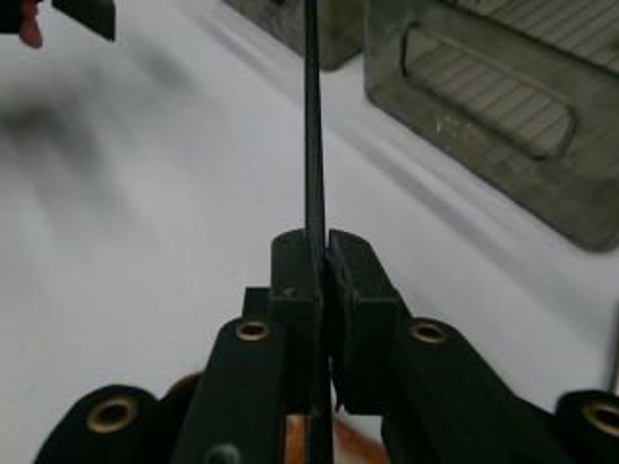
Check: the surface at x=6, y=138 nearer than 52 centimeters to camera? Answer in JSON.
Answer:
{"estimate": true}
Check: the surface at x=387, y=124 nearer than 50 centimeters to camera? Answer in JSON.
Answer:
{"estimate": true}
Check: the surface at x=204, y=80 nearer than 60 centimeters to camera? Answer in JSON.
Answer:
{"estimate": true}
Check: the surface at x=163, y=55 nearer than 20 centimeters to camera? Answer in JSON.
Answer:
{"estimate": false}
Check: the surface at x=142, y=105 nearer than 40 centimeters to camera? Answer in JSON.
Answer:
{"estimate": true}
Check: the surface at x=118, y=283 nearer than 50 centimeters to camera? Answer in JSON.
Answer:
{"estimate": true}
